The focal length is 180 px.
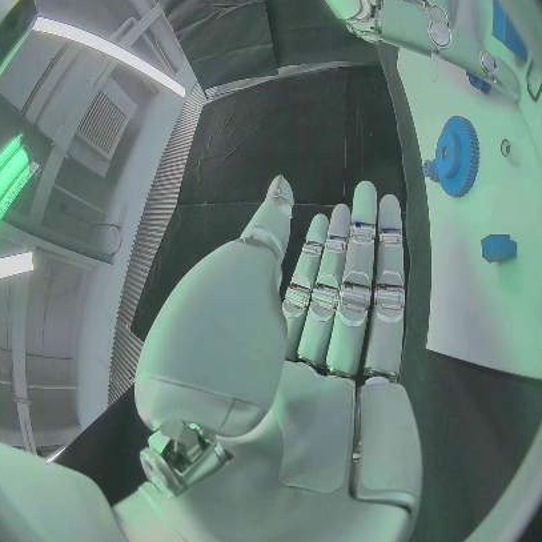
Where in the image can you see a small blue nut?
[498, 249]

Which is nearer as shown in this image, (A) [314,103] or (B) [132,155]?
(A) [314,103]

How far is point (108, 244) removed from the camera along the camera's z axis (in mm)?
1397

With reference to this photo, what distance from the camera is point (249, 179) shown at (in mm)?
869

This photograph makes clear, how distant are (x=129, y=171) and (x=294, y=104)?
5.781 ft

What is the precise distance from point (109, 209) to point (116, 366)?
1.262m

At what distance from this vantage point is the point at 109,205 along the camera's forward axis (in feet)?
4.563

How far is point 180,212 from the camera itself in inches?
41.35

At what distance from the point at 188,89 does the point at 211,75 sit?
0.833m

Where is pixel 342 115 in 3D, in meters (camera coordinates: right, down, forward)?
(0.355, -0.589, 0.707)

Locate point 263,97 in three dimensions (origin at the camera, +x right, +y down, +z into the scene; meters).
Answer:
(-0.040, -0.873, 0.939)

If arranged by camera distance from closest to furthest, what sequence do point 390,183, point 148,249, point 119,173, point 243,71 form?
point 390,183
point 243,71
point 148,249
point 119,173

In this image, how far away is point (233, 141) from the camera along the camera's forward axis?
3.163 feet

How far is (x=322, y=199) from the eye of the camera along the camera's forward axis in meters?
0.697

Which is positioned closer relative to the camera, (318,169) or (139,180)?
(318,169)

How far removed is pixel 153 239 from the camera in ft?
3.878

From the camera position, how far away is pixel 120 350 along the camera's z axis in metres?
1.127

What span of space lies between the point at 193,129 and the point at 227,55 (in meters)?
0.581
